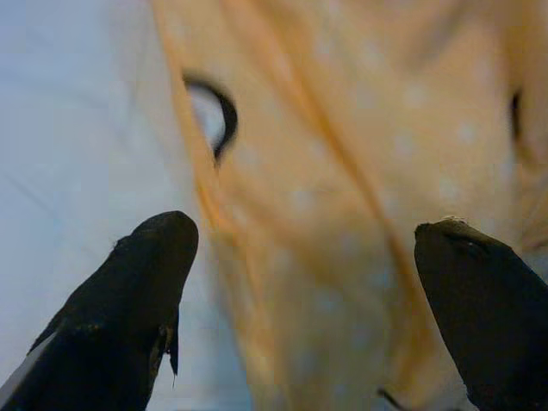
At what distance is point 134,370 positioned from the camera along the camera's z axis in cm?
6.5

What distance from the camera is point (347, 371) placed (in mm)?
161

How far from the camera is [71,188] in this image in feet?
0.594

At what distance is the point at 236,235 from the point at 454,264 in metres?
0.096

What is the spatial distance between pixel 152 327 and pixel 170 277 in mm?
13

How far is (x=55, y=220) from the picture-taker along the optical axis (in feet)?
0.575

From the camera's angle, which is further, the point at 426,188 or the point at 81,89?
the point at 81,89

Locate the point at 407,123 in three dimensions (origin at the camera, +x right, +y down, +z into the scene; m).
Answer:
(0.059, -0.036, 0.154)

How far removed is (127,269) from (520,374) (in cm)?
7.6

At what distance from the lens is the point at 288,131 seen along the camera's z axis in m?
0.156

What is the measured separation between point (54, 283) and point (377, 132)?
163mm

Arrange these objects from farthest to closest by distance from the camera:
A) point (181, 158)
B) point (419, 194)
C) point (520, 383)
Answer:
point (181, 158) > point (419, 194) > point (520, 383)

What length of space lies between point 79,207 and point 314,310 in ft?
0.413

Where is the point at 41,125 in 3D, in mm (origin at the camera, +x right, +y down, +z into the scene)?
(-129, -44, 195)

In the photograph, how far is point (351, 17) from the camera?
0.151 meters

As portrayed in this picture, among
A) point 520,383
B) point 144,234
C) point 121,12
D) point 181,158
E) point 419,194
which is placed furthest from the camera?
point 121,12

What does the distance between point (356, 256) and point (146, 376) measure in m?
0.103

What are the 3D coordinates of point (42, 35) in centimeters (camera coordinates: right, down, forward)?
(-14.4, -10.6, 21.9)

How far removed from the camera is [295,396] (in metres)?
0.153

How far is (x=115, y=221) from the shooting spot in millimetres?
174

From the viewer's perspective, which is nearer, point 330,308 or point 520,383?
point 520,383

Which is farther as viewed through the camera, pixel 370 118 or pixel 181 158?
pixel 181 158

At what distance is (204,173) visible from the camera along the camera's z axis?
0.165 meters
